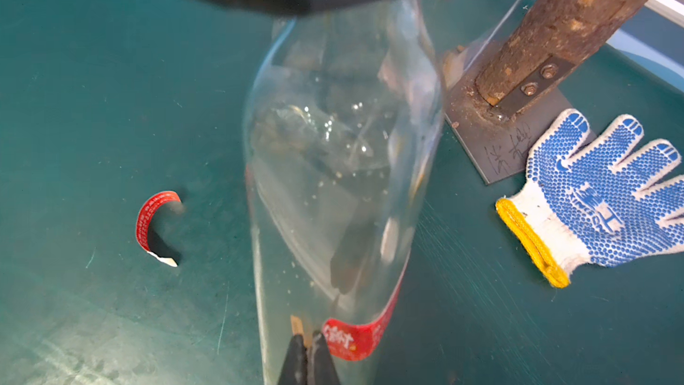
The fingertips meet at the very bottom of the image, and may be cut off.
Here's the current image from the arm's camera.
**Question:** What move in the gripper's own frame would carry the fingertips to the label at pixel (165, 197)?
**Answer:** left by 0.113 m / down by 0.041 m / forward by 0.158 m

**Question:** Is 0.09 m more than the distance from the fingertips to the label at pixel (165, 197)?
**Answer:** no

